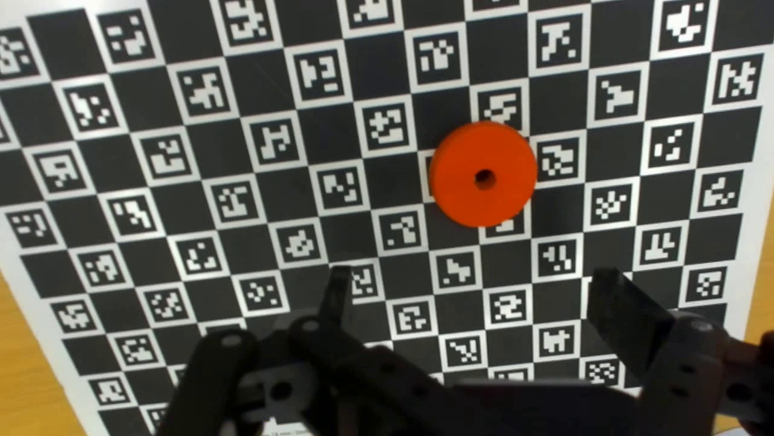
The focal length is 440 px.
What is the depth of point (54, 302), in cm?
18.3
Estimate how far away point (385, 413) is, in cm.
8.2
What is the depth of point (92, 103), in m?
0.153
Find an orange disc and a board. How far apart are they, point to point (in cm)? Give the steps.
Orange disc: at (482, 165), depth ~ 15.1 cm
Board: at (224, 126), depth ~ 15.6 cm
Offset across the image ~ 9.1 cm
Depth offset = 15.6 - 15.1 = 0.5 cm
Distance = sqrt(offset across the image**2 + depth offset**2) = sqrt(9.1**2 + 0.5**2) = 9.1 cm
